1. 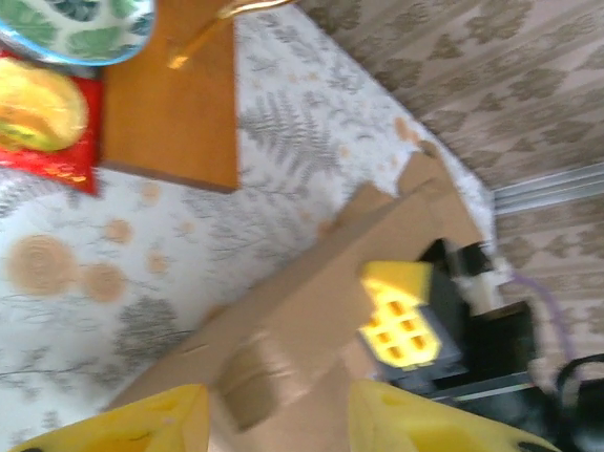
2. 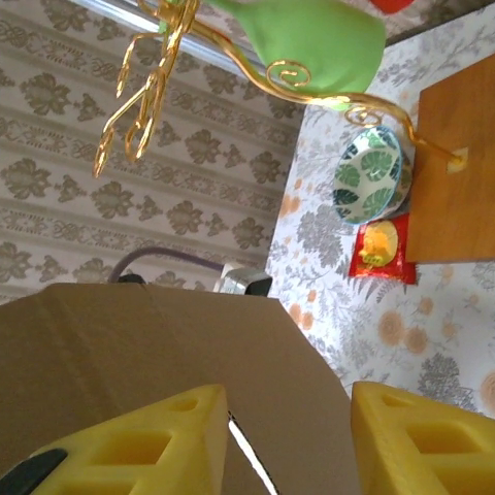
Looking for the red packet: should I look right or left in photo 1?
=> left
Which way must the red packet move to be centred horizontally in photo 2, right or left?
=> left
